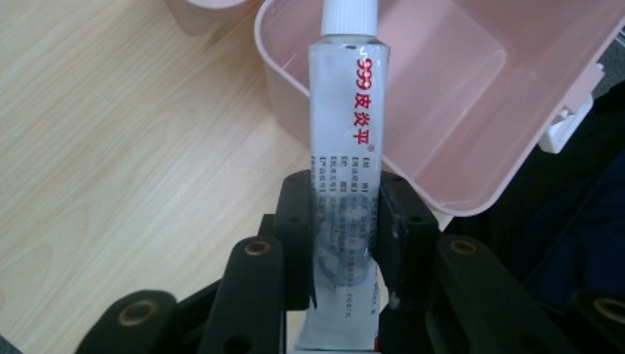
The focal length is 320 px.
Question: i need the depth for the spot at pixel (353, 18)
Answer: 8.5 centimetres

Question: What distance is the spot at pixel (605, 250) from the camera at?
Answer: 31.6 centimetres

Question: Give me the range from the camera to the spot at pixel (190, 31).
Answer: 26.5 centimetres

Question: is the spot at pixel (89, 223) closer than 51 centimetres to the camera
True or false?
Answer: true

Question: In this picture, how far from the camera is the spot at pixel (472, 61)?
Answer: 31.1 centimetres

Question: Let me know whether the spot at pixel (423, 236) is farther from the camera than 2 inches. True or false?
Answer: true

